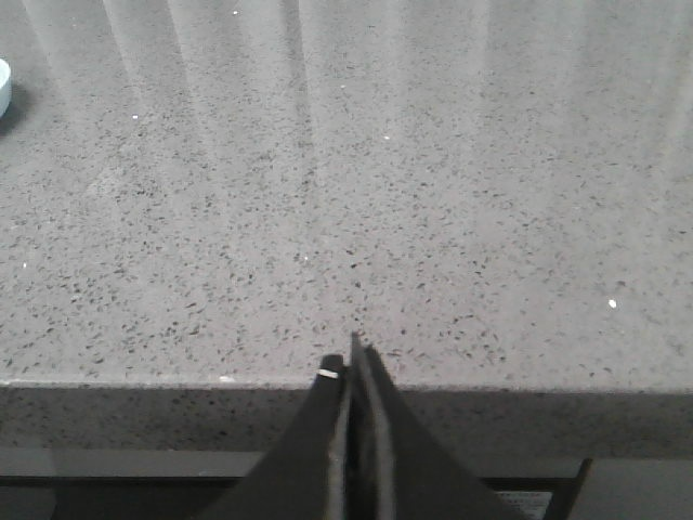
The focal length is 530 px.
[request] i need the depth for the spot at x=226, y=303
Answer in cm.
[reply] 19.6 centimetres
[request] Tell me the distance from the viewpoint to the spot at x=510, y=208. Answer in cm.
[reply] 23.3 centimetres
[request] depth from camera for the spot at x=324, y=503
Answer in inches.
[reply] 2.5 inches
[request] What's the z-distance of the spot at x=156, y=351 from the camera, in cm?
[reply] 18.0 centimetres
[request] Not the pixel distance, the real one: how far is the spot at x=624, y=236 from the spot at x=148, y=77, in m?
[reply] 0.324 metres
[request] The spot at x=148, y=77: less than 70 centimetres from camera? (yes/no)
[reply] yes
